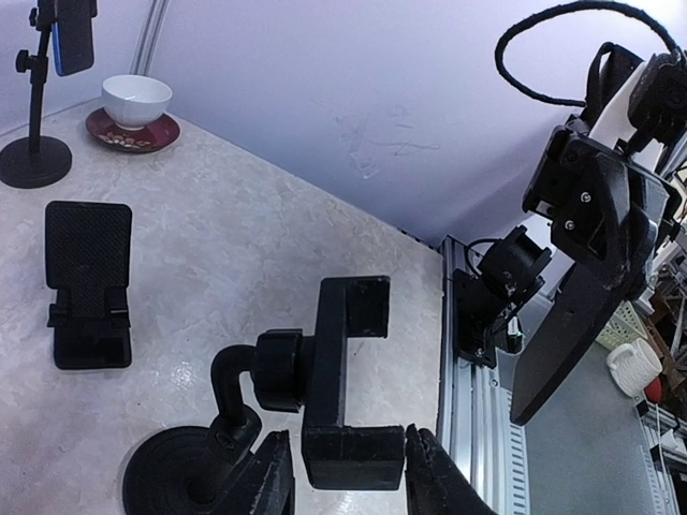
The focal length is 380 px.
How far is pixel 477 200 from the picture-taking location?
684 mm

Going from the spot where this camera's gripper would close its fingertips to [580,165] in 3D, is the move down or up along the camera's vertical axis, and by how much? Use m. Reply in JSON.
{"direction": "up", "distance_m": 0.105}

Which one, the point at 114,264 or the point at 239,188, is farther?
the point at 239,188

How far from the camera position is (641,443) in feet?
1.626

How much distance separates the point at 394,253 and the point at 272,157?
32.4 centimetres

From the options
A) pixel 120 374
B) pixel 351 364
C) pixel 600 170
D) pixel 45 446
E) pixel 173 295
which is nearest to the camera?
pixel 600 170

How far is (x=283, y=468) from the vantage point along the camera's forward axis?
0.274ft

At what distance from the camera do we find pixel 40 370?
22.8 cm

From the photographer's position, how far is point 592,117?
0.233 meters

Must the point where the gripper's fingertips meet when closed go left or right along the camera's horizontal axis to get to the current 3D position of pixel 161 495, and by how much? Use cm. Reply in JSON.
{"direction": "left", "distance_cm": 12.4}

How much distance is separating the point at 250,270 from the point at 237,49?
462mm

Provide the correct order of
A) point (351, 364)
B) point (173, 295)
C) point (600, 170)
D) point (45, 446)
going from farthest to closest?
point (351, 364) > point (173, 295) > point (45, 446) > point (600, 170)

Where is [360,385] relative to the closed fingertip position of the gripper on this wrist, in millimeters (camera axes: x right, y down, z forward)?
(15, 80, 279)

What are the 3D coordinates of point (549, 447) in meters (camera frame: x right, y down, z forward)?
(0.269, 0.250, 0.406)

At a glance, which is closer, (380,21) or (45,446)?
(45,446)

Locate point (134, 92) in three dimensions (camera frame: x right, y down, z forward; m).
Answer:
(-0.343, -0.270, 0.515)

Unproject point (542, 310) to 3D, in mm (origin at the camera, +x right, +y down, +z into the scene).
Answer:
(393, 104, 679)

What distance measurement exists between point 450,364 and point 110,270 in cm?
39.4

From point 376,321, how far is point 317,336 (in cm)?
3.1

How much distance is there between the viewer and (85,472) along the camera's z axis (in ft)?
0.641

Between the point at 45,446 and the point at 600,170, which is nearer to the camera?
the point at 600,170

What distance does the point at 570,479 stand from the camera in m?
0.376

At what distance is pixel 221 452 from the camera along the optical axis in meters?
0.138

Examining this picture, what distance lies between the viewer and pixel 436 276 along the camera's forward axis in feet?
1.973

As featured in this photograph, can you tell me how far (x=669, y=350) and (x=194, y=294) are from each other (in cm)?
353.1

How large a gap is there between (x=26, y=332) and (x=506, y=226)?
2.482ft

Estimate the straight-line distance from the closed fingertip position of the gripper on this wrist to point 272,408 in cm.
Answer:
2.6
